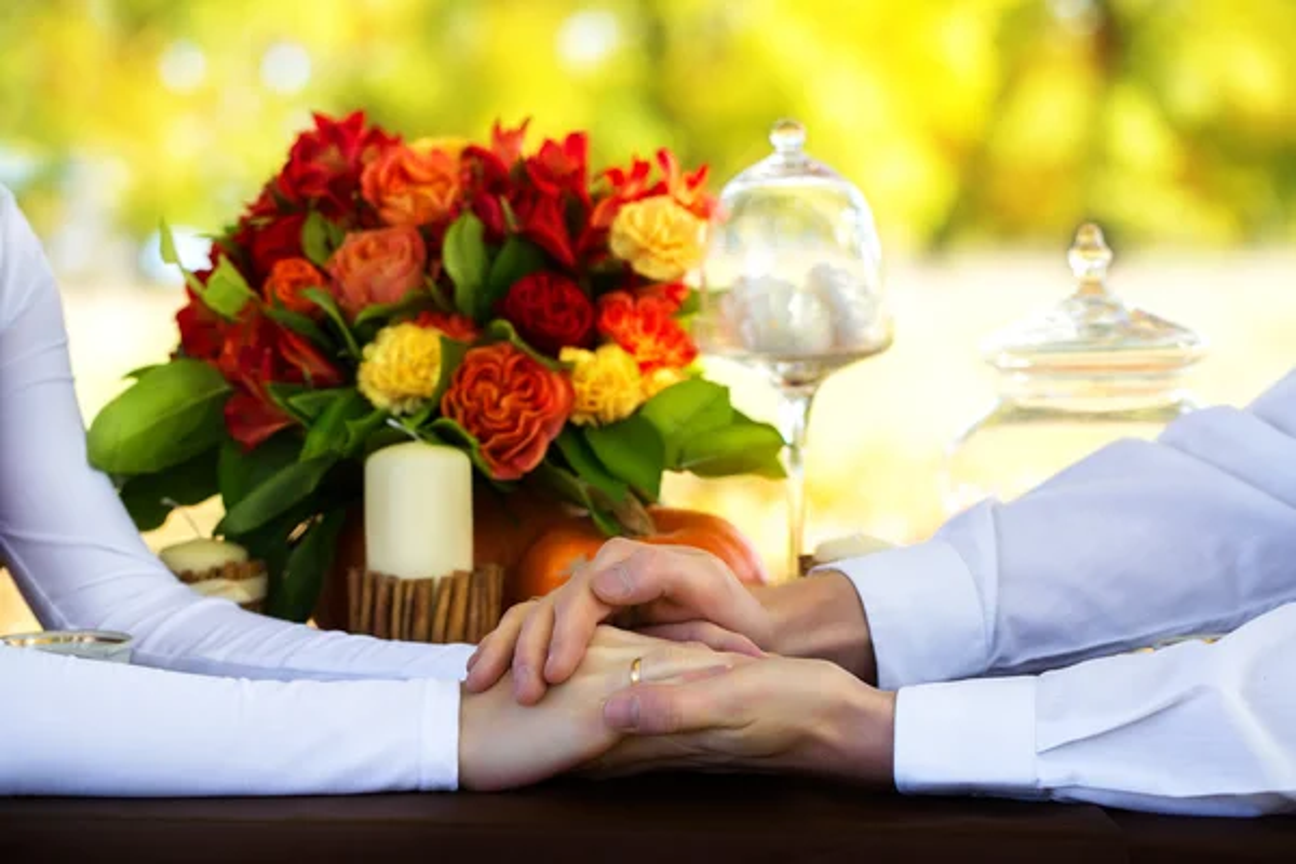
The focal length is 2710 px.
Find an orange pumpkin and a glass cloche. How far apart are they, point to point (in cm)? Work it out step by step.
Orange pumpkin: at (666, 532), depth ≈ 179.6 cm
Glass cloche: at (793, 286), depth ≈ 179.5 cm
Offset in the image plane ≈ 18.4 cm
Depth offset = 179.6 - 179.5 = 0.1 cm
Total distance = sqrt(offset in the image plane^2 + depth offset^2) = sqrt(18.4^2 + 0.1^2) = 18.4 cm
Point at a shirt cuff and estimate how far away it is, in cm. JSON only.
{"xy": [921, 614], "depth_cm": 158.8}
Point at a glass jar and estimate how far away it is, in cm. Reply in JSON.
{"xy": [1070, 385], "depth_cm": 185.5}
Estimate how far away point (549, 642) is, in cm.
143.8
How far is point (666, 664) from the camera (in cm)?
142.8
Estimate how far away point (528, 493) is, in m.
1.823
